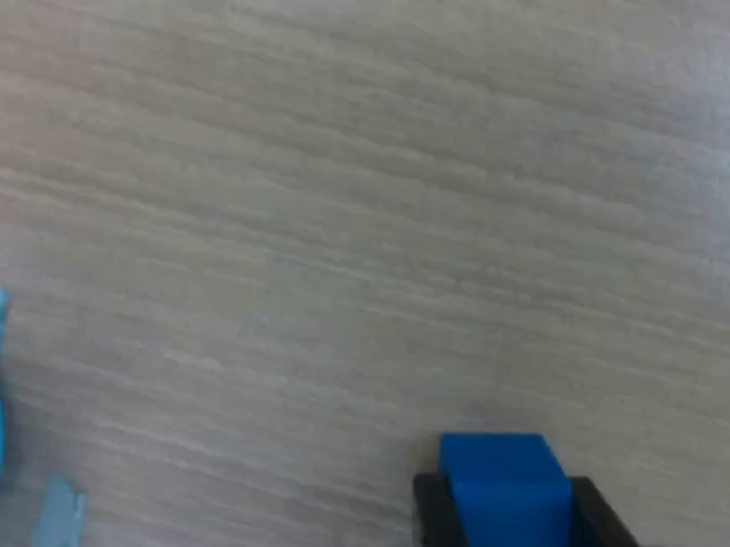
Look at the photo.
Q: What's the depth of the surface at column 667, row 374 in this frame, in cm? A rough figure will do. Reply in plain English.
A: The camera sees the surface at column 667, row 374 at a depth of 17 centimetres.
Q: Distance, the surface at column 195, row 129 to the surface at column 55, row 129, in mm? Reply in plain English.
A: The distance of the surface at column 195, row 129 from the surface at column 55, row 129 is about 31 millimetres.
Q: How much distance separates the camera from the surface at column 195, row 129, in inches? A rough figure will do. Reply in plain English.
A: The surface at column 195, row 129 is at a depth of 6 inches.
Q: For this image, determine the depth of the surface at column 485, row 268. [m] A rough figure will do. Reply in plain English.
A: The distance from the camera to the surface at column 485, row 268 is 0.16 metres.
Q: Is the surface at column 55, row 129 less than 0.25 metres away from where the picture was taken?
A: yes
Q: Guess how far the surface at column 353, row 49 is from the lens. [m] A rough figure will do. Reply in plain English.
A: In this image, the depth of the surface at column 353, row 49 is roughly 0.15 metres.
